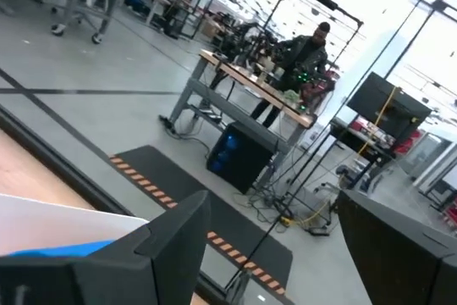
Query: Gripper-to-small white rectangular plastic basket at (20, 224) alignment offset, please. Report lengths in inches. Just the number. Positive means right and up.
Result: (-9.1, -3.9)
Query: How far in front of the tool tip does the small white rectangular plastic basket sit along the tool axis, ignoring sideways offset? Report lengths in inches. Just the number.
Result: 5.0
